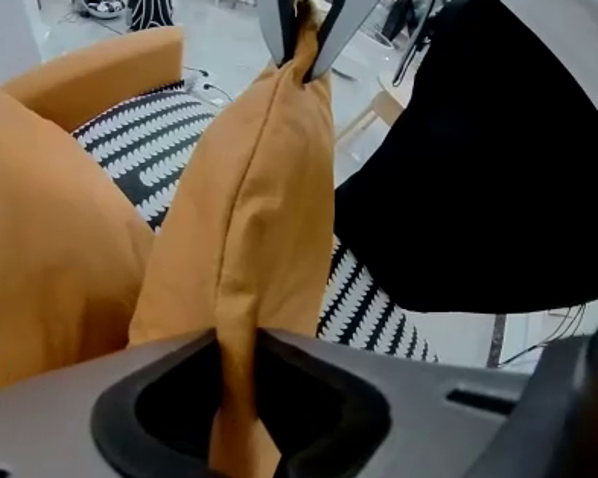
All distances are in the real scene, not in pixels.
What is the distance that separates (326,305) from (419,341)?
32.1 cm

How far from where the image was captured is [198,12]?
4.809 ft

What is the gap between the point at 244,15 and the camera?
1.719 metres

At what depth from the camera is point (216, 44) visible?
53.52 inches

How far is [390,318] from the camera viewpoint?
0.597 meters

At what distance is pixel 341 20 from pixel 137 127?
1.747 feet

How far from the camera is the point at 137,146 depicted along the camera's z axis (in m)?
0.416

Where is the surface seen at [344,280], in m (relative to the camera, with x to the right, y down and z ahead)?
(0.113, 0.103, 0.579)

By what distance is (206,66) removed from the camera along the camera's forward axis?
1217mm

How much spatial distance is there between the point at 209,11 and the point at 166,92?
214.5 cm

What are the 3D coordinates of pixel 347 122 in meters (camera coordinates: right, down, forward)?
(0.391, -0.847, 1.613)

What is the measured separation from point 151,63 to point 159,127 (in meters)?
0.190

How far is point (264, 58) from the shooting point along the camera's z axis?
150.7 cm

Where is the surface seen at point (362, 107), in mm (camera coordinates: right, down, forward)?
(588, -1092, 1810)

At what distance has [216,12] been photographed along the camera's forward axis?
156.9 centimetres

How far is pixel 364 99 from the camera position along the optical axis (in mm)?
1880

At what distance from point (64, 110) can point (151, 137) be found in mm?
232

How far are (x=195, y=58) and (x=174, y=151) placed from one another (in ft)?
4.426
